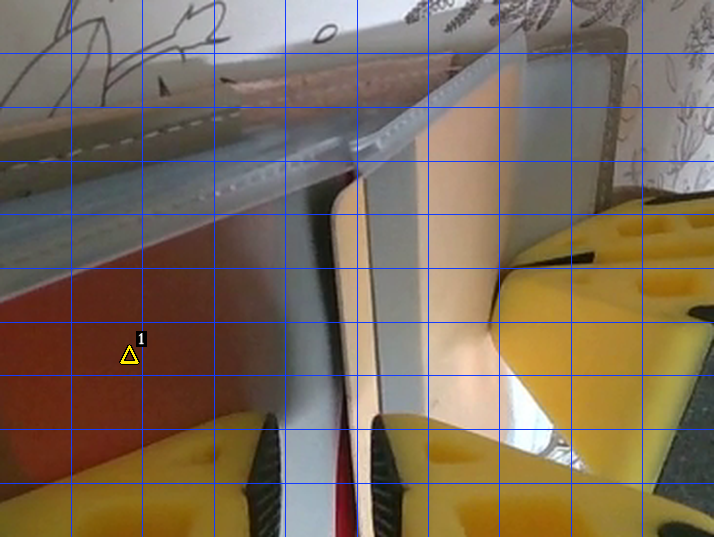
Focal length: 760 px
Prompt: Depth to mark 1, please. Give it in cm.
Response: 8.0

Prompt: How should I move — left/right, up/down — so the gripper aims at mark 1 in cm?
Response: left 2.1, up 2.0

